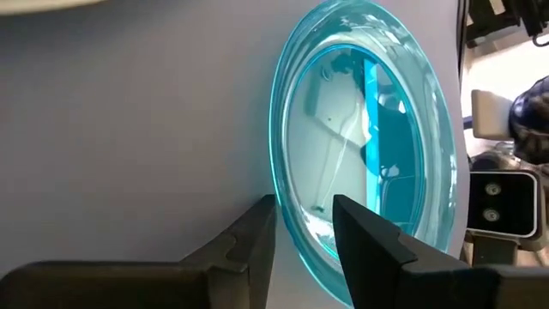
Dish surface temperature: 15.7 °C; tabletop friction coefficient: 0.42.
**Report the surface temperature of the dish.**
15.7 °C

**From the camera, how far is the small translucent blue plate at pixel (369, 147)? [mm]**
around 158 millimeters

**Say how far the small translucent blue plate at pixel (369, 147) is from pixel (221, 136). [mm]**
around 94 millimeters

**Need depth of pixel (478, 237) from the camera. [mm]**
around 193 millimeters

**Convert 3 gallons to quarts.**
12 quarts

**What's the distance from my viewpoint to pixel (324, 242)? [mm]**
around 127 millimeters

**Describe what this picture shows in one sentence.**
A translucent teal dish sits on a grey surface near two black gripper fingers, with some equipment visible at the right edge.

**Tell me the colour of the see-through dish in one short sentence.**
The see-through dish is teal blue.

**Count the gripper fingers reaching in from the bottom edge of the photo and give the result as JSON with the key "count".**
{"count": 2}

